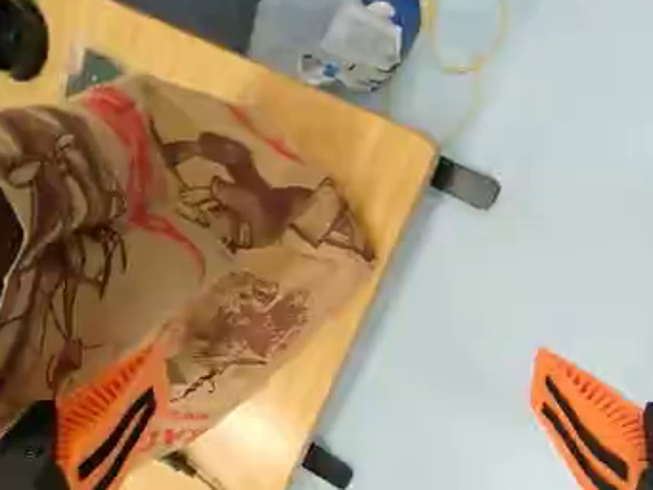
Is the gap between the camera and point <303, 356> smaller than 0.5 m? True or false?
true

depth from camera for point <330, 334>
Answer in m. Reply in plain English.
Seen from the camera, point <330, 334> lies at a depth of 0.398 m.

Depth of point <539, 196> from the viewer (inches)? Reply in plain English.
The camera is separated from point <539, 196> by 37.1 in.

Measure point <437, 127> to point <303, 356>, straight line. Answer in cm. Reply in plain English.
From point <437, 127> to point <303, 356> it is 75.5 cm.

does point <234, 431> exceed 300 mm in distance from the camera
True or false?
true

